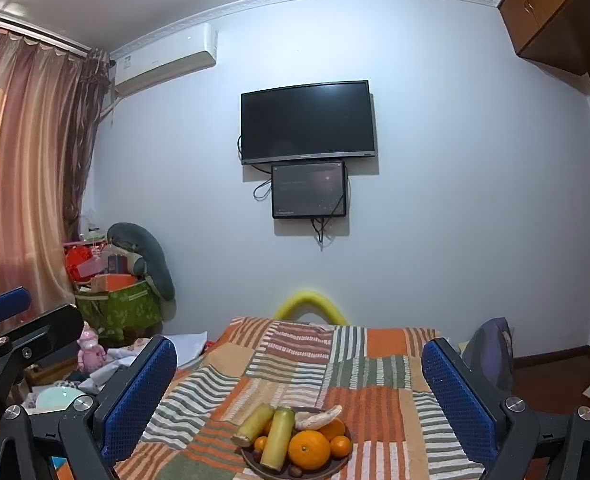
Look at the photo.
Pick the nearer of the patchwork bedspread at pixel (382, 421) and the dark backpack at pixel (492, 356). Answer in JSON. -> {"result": "patchwork bedspread"}
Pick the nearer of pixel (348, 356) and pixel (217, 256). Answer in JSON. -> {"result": "pixel (348, 356)"}
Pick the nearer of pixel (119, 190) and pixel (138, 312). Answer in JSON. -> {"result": "pixel (138, 312)"}
